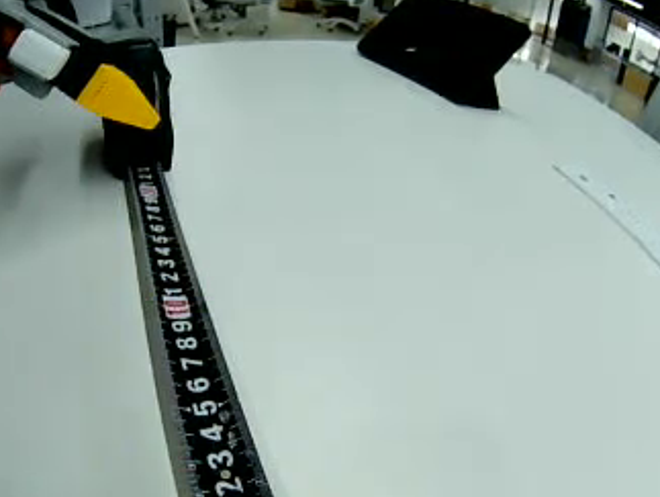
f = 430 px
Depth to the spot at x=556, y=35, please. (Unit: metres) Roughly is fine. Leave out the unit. 4.37
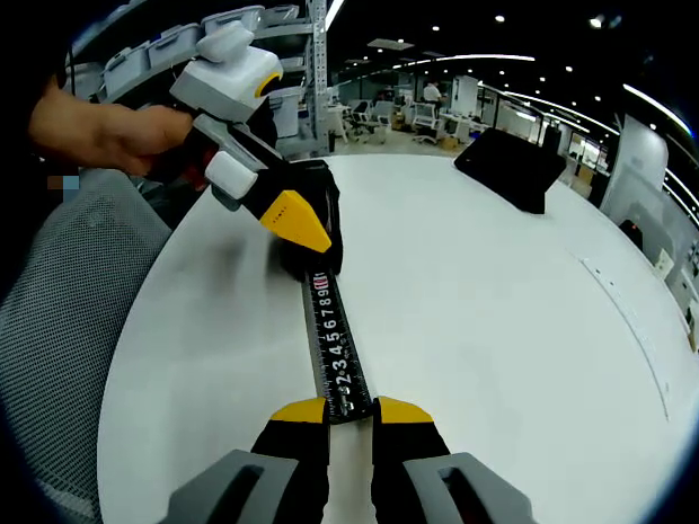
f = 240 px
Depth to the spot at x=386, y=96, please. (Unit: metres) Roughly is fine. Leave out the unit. 4.20
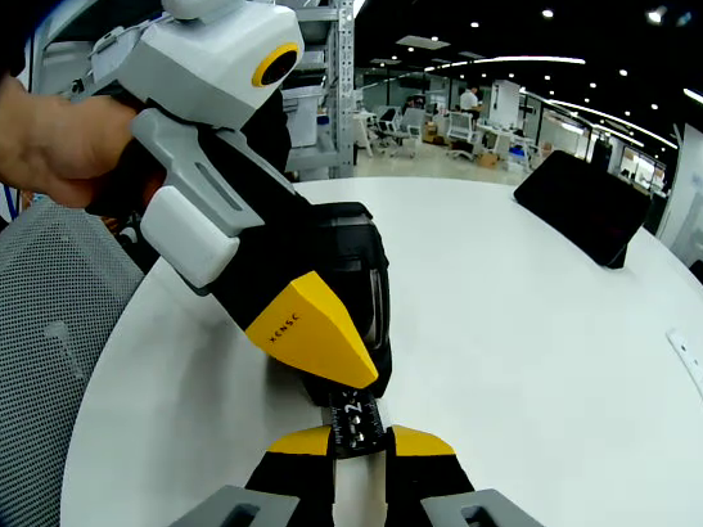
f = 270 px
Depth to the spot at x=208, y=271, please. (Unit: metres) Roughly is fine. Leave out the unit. 0.08
